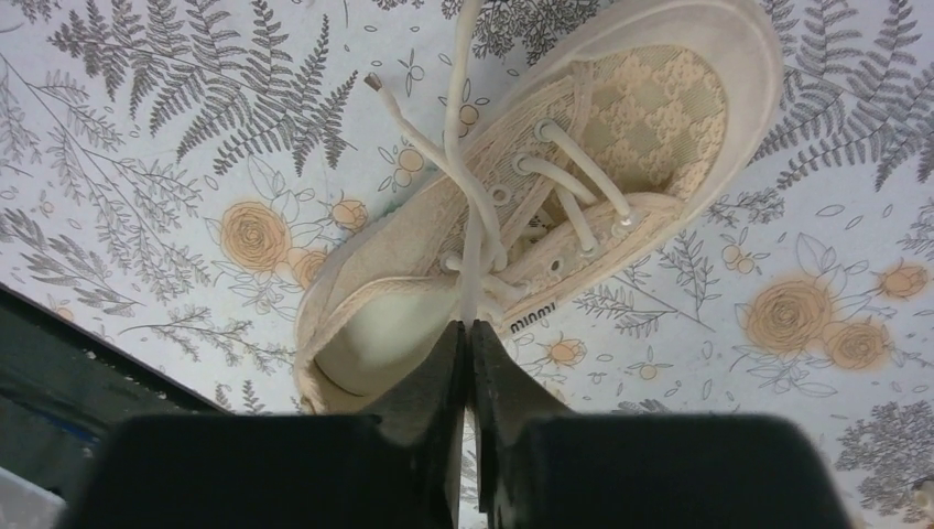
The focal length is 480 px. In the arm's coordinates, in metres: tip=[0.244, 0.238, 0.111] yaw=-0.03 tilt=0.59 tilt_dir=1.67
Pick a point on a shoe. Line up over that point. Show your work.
Shoe: at (627, 127)
Where the gripper would land: (474, 304)
Error right in the image ~ 0.059 m
Error up in the image ~ 0.061 m
Image right, in the arm's axes = (cos(yaw), sin(yaw)) = (cos(-0.03), sin(-0.03)) = (1.000, -0.030)
Image up, in the arm's axes = (-sin(yaw), cos(yaw)) = (0.030, 1.000)
Move = error right * image right + error up * image up = 0.059 * (1.000, -0.030) + 0.061 * (0.030, 1.000) = (0.061, 0.059) m
Target = tip + move = (0.244, 0.238) + (0.061, 0.059) = (0.305, 0.297) m
Distance to move = sqrt(0.061**2 + 0.059**2) = 0.085 m
Lined up already (within 0.02 m)? 0.085 >= 0.02, so no
